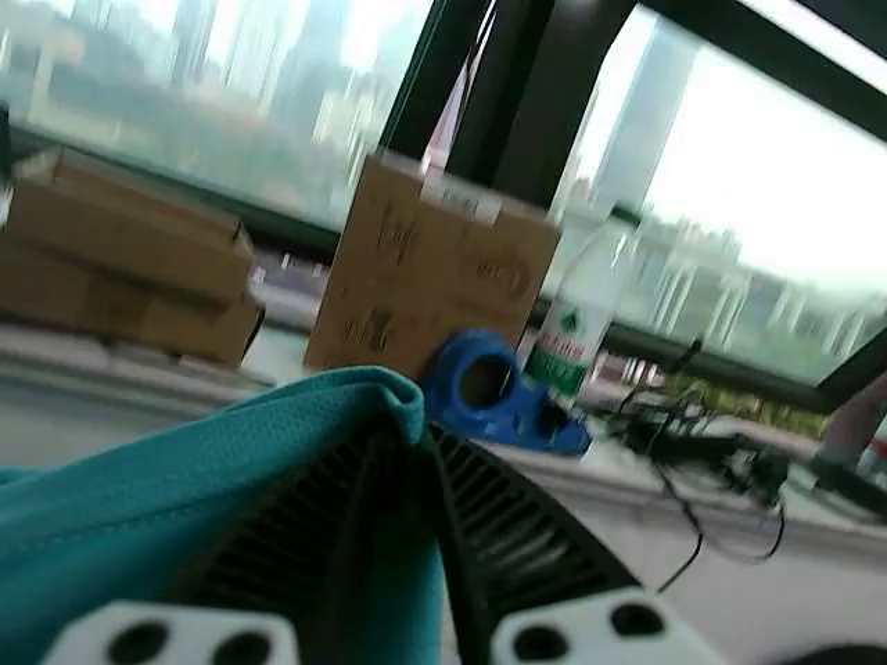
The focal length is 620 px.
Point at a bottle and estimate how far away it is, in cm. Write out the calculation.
Position in the image: (584, 305)
Edge pixels: (558, 290), (613, 314)
Span in pixels = √((613 - 558)² + (314 - 290)²) = 60 px
True span ≈ 5.9 cm
Depth = focal length · true span / span in pixels = 620 · 5.9 / 60 = 61.0 cm
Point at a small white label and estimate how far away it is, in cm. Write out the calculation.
Position in the image: (478, 207)
Edge pixels: (423, 184), (498, 213)
Span in pixels = √((498 - 423)² + (213 - 184)²) = 80 px
True span ≈ 6.9 cm
Depth = focal length · true span / span in pixels = 620 · 6.9 / 80 = 53.5 cm
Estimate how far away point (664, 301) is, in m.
0.92
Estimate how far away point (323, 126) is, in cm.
73.7
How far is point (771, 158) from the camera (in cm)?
87.7
